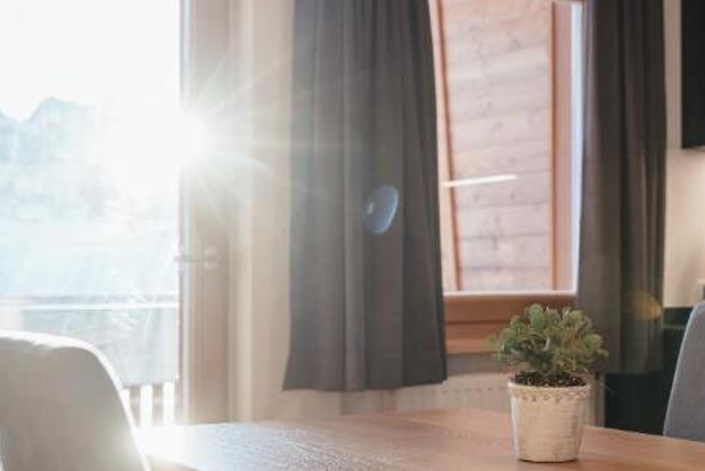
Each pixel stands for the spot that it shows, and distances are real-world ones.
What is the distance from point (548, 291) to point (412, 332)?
75 cm

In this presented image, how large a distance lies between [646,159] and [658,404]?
0.82 meters

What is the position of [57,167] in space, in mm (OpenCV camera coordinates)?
(-777, -181, 3544)

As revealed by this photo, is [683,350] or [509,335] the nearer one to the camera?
[509,335]

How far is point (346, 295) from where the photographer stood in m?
3.63

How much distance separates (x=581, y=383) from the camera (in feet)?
6.21

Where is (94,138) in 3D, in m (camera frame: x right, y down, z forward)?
(-0.69, -0.26, 3.61)

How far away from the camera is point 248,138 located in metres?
3.66

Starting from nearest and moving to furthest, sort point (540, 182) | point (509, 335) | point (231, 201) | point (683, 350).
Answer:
point (509, 335), point (683, 350), point (231, 201), point (540, 182)

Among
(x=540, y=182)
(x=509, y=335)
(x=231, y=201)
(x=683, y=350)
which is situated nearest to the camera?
(x=509, y=335)

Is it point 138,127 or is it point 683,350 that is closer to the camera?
point 683,350

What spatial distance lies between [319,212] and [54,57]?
0.81 meters

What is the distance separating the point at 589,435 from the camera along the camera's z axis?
219cm

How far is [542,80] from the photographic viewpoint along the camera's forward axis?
14.3 feet

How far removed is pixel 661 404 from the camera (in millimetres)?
4155

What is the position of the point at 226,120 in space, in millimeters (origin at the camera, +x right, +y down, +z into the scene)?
(-347, -323, 3674)

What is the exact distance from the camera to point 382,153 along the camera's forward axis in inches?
148

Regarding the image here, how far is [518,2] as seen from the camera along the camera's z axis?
4312 mm

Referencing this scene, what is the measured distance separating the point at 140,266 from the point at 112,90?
1.60 ft

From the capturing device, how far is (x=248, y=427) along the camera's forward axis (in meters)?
2.43

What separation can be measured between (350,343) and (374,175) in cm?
50

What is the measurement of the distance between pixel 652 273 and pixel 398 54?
3.83ft
